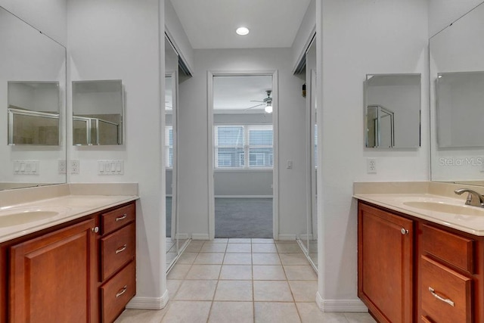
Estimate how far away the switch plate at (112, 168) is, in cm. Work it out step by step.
Opposite edges: (97, 167), (123, 167)
Actual size ≈ 20.4 cm
Size in pixels = 123 - 97 = 26 px
Focal length ≈ 250 px
Distance from the camera = focal length × actual size / size in pixels = 250 × 20.4 / 26 = 196.2 cm
